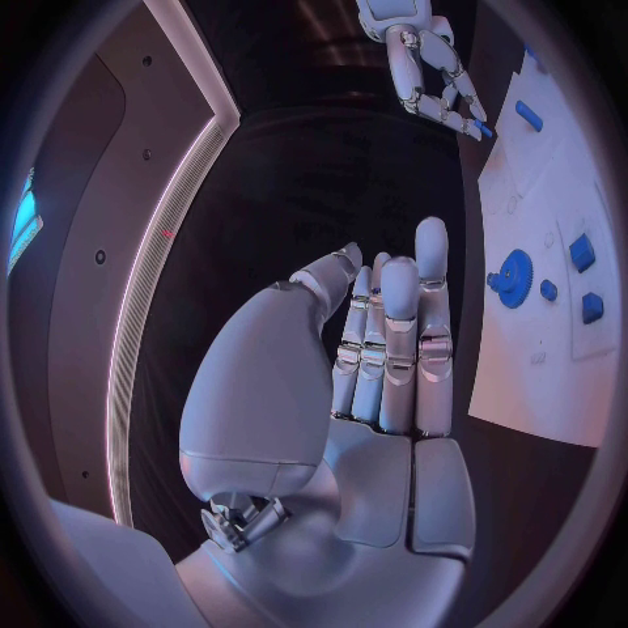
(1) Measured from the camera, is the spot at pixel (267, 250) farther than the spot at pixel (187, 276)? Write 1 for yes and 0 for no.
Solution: 0
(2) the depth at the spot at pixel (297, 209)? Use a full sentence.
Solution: Seen from the camera, the spot at pixel (297, 209) lies at a depth of 84.5 cm.
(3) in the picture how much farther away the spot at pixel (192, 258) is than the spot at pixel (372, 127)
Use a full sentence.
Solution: How much farther the spot at pixel (192, 258) is than the spot at pixel (372, 127) from the camera: 24.0 cm.
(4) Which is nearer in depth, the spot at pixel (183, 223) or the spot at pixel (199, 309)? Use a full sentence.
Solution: Of the spot at pixel (199, 309) and the spot at pixel (183, 223), the one nearer the lens is the spot at pixel (199, 309).
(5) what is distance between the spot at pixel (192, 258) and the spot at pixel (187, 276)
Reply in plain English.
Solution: Straight-line distance, the spot at pixel (192, 258) to the spot at pixel (187, 276): 11.1 cm.
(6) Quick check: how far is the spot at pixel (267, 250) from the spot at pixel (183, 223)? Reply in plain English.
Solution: Straight-line distance, the spot at pixel (267, 250) to the spot at pixel (183, 223): 104.3 cm.
